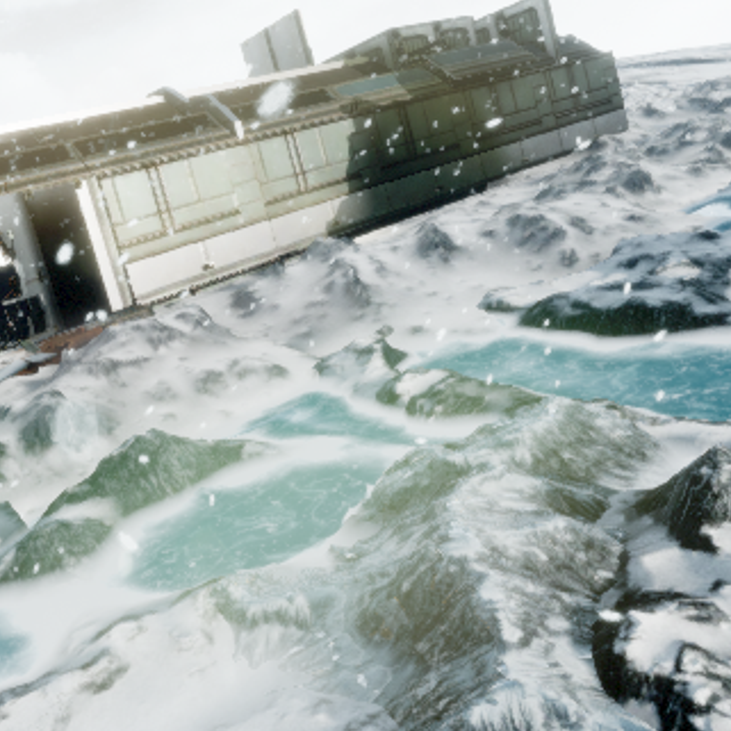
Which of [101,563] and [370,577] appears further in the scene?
[101,563]

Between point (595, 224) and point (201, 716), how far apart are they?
38.0 feet

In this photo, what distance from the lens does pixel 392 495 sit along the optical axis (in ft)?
19.4

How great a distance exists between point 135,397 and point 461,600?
6406 mm

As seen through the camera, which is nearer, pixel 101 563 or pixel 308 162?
pixel 101 563

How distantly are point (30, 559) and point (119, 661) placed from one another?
2049mm

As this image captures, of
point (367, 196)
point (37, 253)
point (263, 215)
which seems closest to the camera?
point (37, 253)

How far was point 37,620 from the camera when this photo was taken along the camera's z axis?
579 centimetres

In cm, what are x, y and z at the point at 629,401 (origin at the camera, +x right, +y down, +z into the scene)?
(252, 29, 799)

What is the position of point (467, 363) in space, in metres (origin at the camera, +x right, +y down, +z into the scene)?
(1.24, -0.09, 9.92)

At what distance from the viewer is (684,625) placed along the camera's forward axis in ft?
12.3

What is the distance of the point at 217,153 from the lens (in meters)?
14.9

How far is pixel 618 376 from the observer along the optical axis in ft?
28.4

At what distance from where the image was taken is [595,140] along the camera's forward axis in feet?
77.4

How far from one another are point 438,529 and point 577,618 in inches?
37.6

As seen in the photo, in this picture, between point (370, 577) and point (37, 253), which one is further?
point (37, 253)

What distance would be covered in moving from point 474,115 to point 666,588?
1781 cm

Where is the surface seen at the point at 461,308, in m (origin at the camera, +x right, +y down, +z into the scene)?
(1.38, -0.94, 11.66)

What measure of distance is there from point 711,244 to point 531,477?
8144 mm

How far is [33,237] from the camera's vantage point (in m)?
12.4

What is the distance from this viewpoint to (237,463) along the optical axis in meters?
7.75

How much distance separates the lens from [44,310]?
1259 centimetres

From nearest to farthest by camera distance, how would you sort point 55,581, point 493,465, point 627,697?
1. point 627,697
2. point 493,465
3. point 55,581
